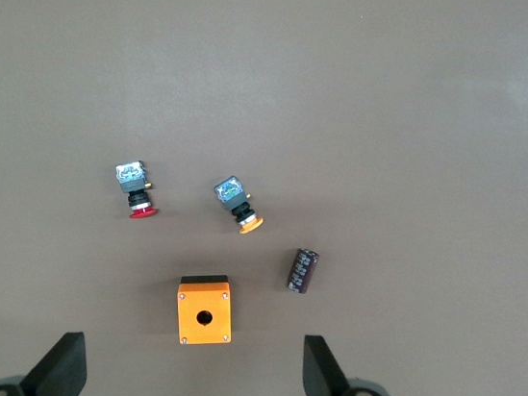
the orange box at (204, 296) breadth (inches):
3
